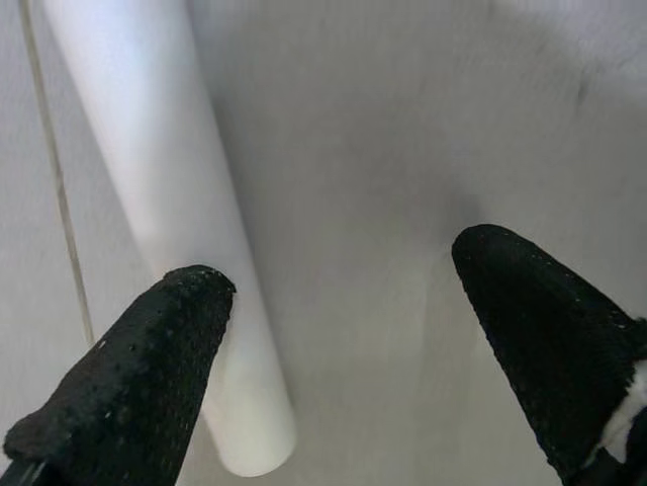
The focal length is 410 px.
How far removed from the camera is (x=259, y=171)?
105mm

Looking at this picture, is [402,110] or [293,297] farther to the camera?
[293,297]

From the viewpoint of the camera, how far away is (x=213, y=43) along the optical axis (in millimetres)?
93

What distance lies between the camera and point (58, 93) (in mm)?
97

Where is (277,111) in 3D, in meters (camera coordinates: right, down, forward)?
(-0.013, -0.032, 0.099)

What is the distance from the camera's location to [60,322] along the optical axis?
129 millimetres

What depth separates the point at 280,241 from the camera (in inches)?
4.54

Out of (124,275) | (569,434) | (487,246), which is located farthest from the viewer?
(124,275)

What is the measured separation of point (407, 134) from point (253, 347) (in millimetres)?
73

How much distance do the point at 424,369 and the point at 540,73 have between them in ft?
0.315

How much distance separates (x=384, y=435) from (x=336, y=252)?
8.4 cm

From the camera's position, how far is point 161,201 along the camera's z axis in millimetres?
94

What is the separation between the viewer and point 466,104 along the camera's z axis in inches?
3.92

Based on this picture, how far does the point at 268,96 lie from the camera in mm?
97

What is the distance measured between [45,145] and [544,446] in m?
0.128

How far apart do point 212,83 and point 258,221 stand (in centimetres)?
3.6

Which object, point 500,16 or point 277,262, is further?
point 277,262

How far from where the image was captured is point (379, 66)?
95 millimetres

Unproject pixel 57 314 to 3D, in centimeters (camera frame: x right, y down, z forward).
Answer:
(-8.5, 2.1, 12.7)

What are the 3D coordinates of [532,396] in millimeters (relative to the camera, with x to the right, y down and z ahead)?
(35, 26, 73)

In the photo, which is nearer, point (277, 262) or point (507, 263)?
point (507, 263)

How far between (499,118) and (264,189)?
6.1cm

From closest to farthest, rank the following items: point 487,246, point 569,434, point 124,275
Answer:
point 569,434 → point 487,246 → point 124,275
